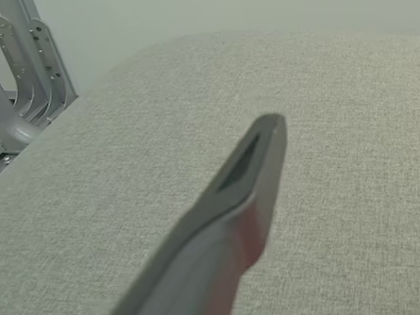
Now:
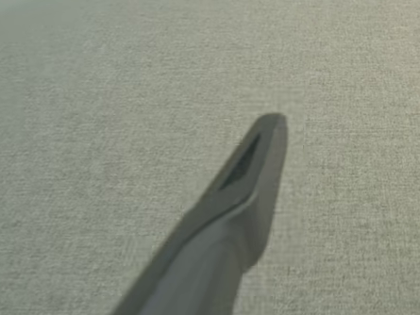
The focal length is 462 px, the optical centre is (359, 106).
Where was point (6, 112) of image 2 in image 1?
[157, 154]
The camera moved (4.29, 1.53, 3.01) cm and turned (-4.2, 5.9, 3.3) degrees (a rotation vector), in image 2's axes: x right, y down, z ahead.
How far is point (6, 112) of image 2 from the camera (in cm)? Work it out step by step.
In image 1: (157, 154)
Lens distortion: too large to triangulate
Depth: about 27.0 cm
